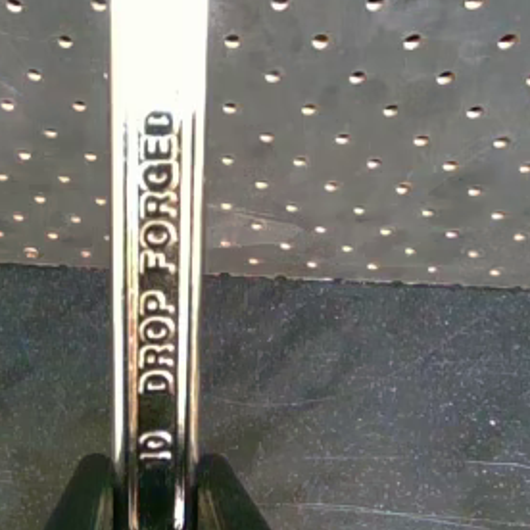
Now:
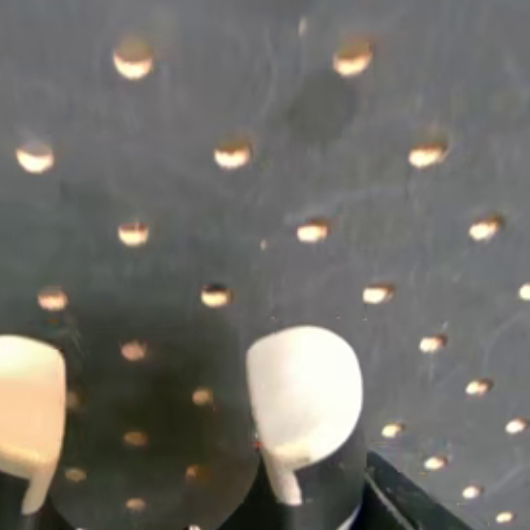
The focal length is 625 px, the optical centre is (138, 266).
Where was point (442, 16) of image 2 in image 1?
out of view
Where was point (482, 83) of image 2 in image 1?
out of view
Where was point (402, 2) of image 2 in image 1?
out of view
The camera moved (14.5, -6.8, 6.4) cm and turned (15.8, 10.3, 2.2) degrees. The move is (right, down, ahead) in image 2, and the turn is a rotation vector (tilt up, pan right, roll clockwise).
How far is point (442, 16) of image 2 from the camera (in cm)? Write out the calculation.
Same point in image 1: out of view, so can't triangulate
Depth by eye ≈ 7.4 cm
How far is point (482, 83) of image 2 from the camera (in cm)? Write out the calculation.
Same point in image 1: out of view, so can't triangulate
Depth by eye ≈ 7.9 cm
